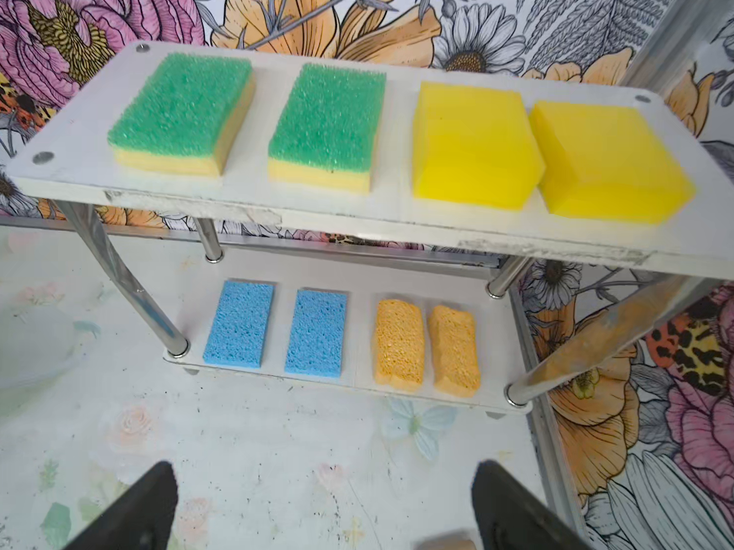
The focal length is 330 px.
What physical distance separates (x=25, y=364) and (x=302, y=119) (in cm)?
56.7

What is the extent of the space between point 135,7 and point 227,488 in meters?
0.570

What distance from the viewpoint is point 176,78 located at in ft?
0.781

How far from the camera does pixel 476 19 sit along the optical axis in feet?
1.365

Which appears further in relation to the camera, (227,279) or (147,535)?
(227,279)

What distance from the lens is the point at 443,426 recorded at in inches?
19.19

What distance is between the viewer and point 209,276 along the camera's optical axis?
1.635ft

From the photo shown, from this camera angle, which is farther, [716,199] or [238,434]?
[238,434]

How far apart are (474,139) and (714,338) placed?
341 millimetres

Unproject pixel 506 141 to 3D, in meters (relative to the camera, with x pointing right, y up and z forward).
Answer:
(0.083, 0.076, 0.220)

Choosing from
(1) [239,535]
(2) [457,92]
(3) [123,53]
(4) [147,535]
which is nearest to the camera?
(4) [147,535]

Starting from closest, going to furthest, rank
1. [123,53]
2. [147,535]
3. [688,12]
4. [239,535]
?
[147,535] → [123,53] → [239,535] → [688,12]

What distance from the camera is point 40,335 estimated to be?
46.5 cm

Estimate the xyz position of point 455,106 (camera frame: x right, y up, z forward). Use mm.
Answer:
(57, 106, 238)

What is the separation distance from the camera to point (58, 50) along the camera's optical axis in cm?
40.5

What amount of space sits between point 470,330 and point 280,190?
0.347 meters

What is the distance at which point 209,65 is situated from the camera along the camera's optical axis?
0.255 meters

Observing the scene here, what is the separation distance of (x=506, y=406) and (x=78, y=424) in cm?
58.3

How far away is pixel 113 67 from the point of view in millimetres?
279

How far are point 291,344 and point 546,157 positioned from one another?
1.110 feet

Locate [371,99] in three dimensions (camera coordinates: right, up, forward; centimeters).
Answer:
(0.1, 12.0, 25.1)

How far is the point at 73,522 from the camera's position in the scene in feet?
1.137

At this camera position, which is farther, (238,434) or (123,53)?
(238,434)
